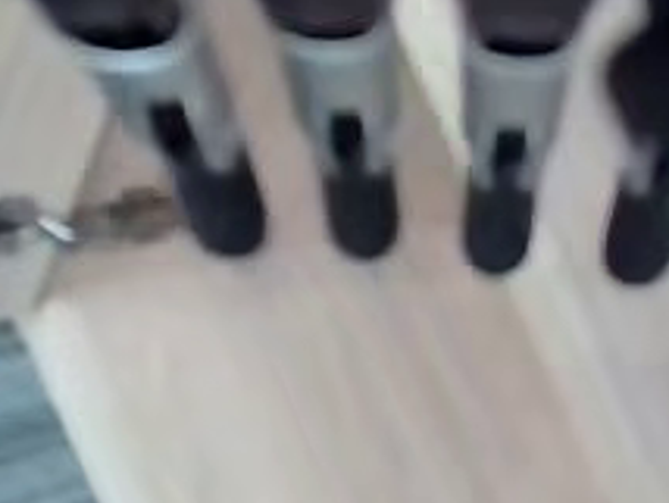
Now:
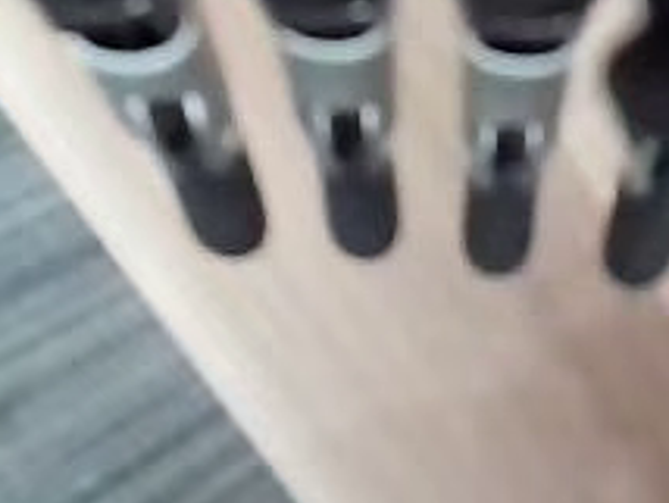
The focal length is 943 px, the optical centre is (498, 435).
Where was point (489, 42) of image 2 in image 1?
on the gripper
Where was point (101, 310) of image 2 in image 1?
out of view
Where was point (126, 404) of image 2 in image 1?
out of view
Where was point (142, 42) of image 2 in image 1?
on the gripper
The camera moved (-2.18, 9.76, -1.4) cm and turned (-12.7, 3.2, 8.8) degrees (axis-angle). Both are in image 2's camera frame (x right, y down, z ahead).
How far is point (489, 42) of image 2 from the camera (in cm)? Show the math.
Match in image 1: it moves with the camera, so can't triangulate
Depth ≈ 10.3 cm
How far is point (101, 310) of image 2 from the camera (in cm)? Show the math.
Match in image 1: out of view, so can't triangulate
Depth ≈ 59.9 cm
